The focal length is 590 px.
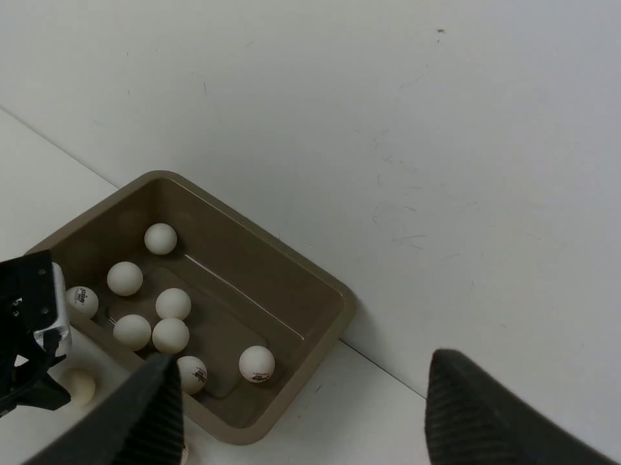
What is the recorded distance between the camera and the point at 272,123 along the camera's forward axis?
0.60 m

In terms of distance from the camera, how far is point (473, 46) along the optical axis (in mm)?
447

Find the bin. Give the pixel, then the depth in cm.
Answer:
(341, 303), 64.9 cm

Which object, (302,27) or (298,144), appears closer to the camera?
(302,27)

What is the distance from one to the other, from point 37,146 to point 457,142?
61.3 centimetres

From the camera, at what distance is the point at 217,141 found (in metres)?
0.66

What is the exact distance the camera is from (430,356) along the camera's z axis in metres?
0.66

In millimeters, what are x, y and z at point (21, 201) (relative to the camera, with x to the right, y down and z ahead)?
(-378, -41, 756)

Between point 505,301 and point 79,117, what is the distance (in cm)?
57.8

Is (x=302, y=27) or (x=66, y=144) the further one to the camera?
(x=66, y=144)

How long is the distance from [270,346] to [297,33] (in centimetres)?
35.7

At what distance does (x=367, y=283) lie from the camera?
0.65 meters

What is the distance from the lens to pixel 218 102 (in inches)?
24.46

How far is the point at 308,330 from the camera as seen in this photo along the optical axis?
0.70 m

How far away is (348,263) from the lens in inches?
25.57

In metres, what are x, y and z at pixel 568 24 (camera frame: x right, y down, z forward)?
(0.173, -0.140, 0.406)

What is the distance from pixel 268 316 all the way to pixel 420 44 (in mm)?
383

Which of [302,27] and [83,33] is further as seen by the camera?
[83,33]
